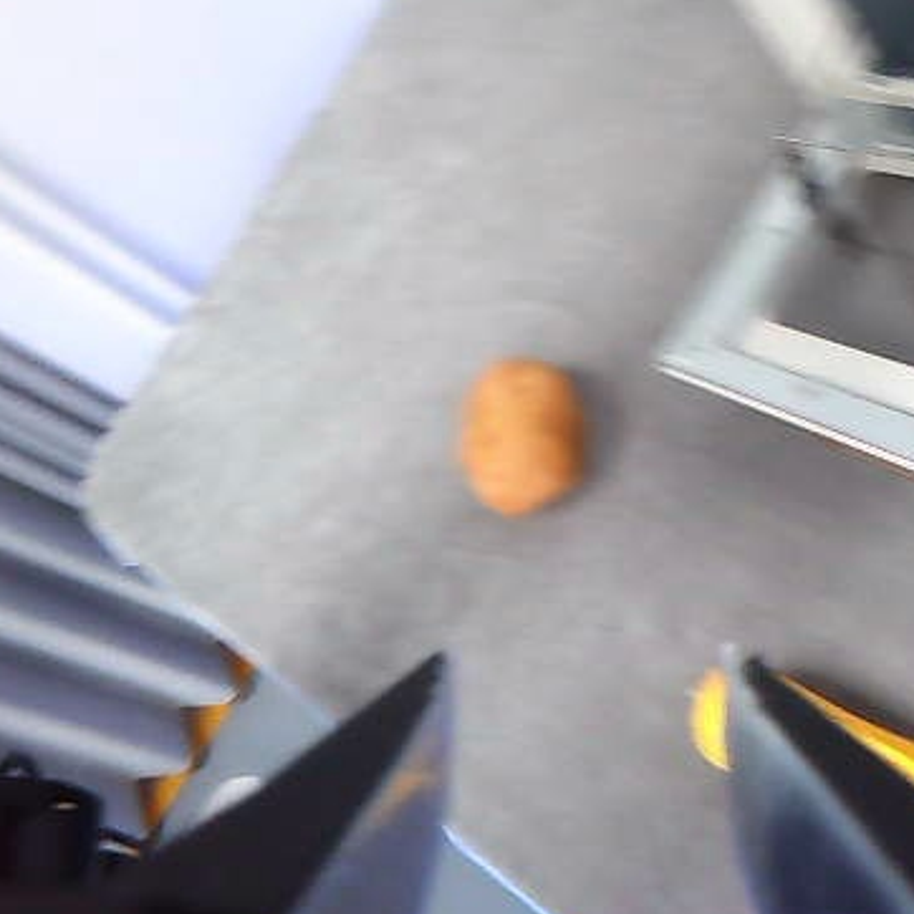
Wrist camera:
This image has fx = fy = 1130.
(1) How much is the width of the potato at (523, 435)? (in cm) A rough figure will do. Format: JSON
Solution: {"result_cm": 7}
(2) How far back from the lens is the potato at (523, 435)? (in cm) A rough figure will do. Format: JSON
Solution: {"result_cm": 57}
